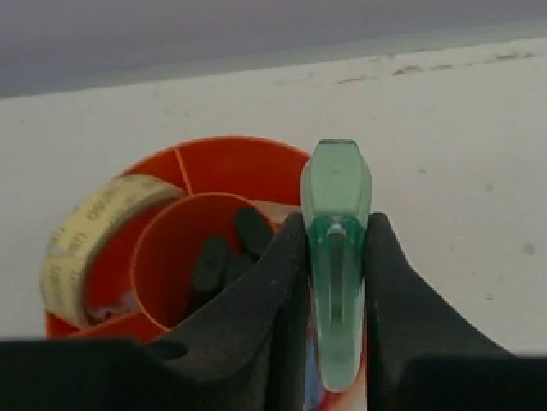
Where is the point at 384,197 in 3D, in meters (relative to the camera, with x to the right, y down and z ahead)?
(0.070, -0.005, 0.398)

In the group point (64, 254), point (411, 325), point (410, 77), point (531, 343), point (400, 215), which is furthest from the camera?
point (410, 77)

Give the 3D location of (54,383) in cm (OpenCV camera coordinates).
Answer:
(-1.2, 1.0, 3.9)

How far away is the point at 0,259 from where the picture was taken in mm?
412

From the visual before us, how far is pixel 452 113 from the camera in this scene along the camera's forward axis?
1.375ft

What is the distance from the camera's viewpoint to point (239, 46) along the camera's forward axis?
470 millimetres

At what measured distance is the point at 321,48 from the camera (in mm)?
462

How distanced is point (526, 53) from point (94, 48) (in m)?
0.31

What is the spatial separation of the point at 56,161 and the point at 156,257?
19.2cm

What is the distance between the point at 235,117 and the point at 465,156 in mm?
157

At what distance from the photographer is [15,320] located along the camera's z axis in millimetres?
394

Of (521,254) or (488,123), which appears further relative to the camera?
(488,123)

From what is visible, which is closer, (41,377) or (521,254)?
(41,377)

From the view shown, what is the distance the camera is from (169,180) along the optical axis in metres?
0.32

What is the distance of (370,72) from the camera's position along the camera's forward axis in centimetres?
44.2

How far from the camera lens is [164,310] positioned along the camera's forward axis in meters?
0.27

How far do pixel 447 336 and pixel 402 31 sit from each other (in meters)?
0.41

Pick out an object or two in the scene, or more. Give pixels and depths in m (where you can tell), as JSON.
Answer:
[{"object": "beige rubber band", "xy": [92, 231]}, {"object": "orange organiser", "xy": [266, 154], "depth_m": 0.324}]
